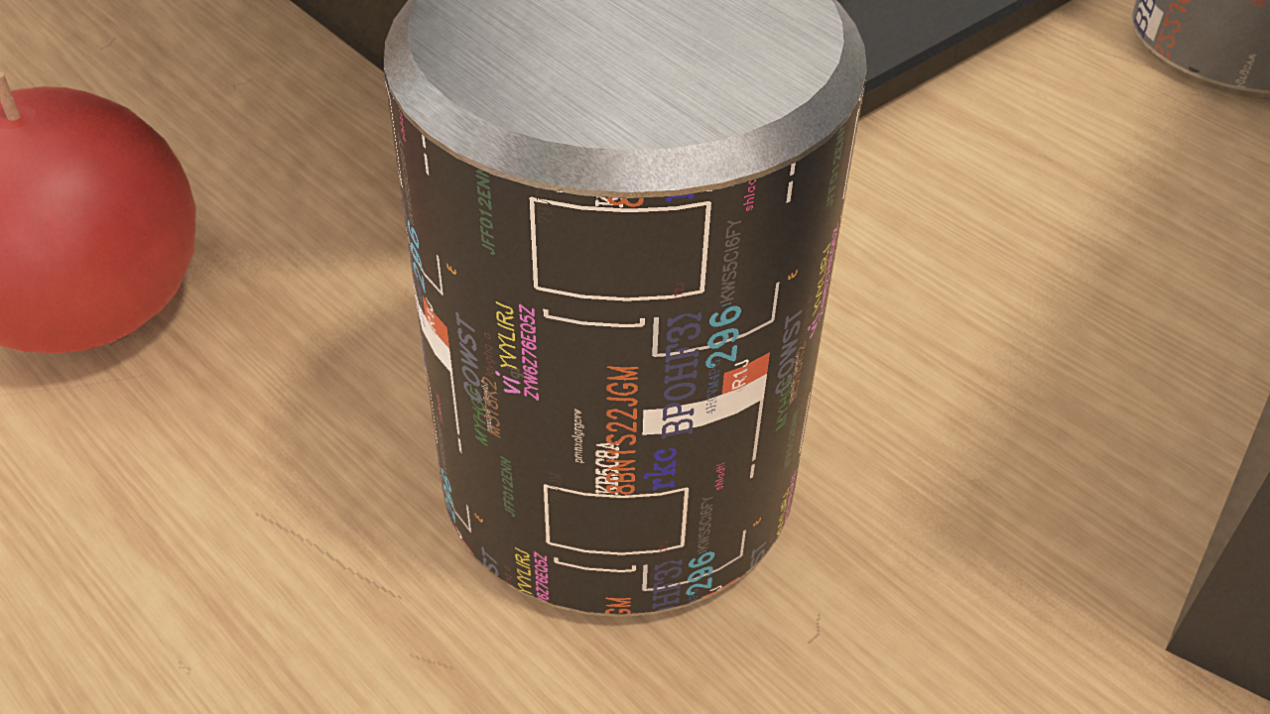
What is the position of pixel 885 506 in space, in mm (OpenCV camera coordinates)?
(53, 31, 269)

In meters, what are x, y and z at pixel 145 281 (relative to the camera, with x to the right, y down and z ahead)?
(-0.106, -0.016, 0.275)

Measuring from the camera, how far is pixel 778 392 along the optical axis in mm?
215

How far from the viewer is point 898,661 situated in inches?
9.54

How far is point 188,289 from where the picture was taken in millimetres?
312

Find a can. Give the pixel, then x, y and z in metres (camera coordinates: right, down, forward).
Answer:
(621, 276), at (-0.002, -0.012, 0.181)

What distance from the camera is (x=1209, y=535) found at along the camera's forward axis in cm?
26.5

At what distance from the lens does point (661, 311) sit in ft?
0.61

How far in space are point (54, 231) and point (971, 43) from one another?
0.861ft

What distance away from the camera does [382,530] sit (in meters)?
0.26

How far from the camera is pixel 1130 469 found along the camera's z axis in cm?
27.7

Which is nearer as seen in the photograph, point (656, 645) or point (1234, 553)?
point (1234, 553)

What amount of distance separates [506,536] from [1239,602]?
0.434ft

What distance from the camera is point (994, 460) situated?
27.8 cm

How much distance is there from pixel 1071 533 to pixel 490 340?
13.6 centimetres

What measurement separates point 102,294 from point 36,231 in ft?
0.06

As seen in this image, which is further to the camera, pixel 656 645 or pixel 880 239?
pixel 880 239

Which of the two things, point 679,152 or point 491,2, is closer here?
point 679,152
